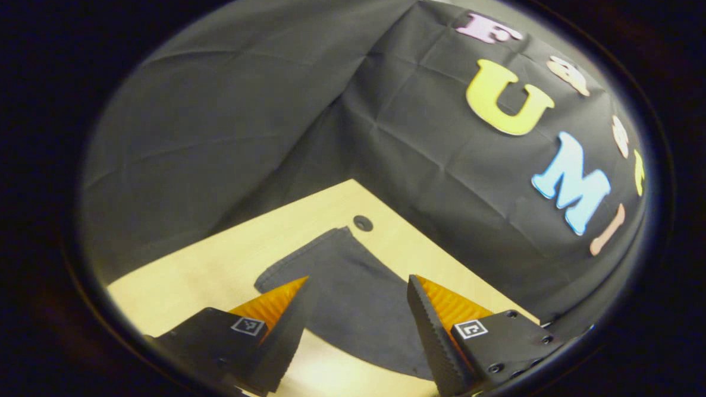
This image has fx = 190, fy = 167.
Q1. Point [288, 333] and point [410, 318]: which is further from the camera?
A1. point [410, 318]

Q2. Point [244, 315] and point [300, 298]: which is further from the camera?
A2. point [300, 298]

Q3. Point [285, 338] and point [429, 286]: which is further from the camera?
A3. point [429, 286]

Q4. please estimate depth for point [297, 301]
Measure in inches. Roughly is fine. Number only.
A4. 4

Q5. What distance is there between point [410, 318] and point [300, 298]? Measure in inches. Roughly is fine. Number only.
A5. 12

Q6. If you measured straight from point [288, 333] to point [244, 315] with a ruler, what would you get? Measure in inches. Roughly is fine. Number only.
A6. 1

